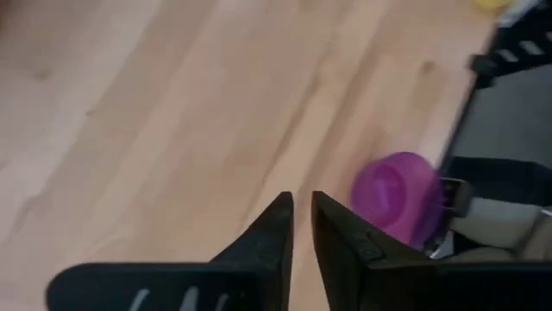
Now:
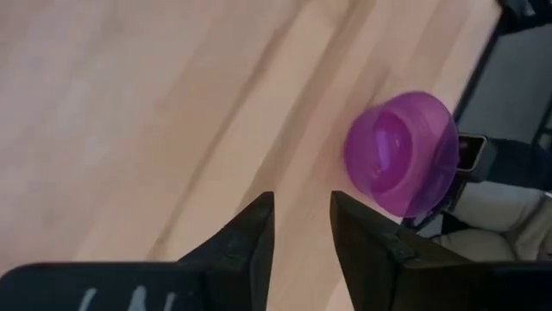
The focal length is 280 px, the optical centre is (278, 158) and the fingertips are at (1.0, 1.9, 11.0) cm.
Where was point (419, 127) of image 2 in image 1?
[410, 175]
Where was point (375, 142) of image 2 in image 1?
[376, 188]
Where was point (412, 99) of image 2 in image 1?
[403, 155]
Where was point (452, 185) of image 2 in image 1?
[441, 219]
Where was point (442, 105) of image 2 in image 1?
[427, 162]
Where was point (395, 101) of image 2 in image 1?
[389, 158]
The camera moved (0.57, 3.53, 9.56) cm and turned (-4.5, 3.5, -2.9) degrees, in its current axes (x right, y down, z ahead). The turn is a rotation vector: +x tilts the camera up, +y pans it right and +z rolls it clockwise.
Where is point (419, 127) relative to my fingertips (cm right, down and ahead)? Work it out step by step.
Same point in image 1: (410, 175)
Lens distortion: small
Corrected for the turn = (410, 175) rotated by (4.5, -3.5, 2.9) degrees = (389, 159)
Parallax in y = 159 − 127 = 32 px
Pixels from centre = 159 − 158 = 1 px
Depth = (focal length × move down − pixels from centre × move ahead) / parallax = (280 × 3.53 − 1 × 9.56) / 32 = (988.4 − 9.56) / 32 = 978.84 / 32 = 30.6 cm
Right of the camera ≈ 15.6 cm
Down from the camera ≈ -3.4 cm
Offset = (right, down, depth) − fingertips = (15.6, -3.4, 30.6) − (1.0, 1.9, 11.0) = (14.6, -5.3, 19.6) cm
Would closing now pinch that exact spot? no
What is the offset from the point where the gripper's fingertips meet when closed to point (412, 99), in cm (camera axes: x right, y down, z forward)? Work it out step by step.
Same point in image 1: (403, 155)
Lens distortion: small
Corrected for the turn = (403, 155) rotated by (4.5, -3.5, 2.9) degrees = (384, 139)
Parallax in y = 139 − 99 = 40 px
Pixels from centre = 139 − 158 = -19 px
Depth = (focal length × move down − pixels from centre × move ahead) / parallax = (280 × 3.53 − (-19) × 9.56) / 40 = (988.4 − (-181.64)) / 40 = 1170.04 / 40 = 29.3 cm
Right of the camera = (x − centre x) × depth / focal length = (412 − 278) × 29.3 / 280 = 14.0 cm
Down from the camera = (y − centre y) × depth / focal length = (99 − 158) × 29.3 / 280 = -6.2 cm
Offset = (right, down, depth) − fingertips = (14.0, -6.2, 29.3) − (1.0, 1.9, 11.0) = (13.0, -8.1, 18.3) cm
Would closing now pinch that exact spot? no
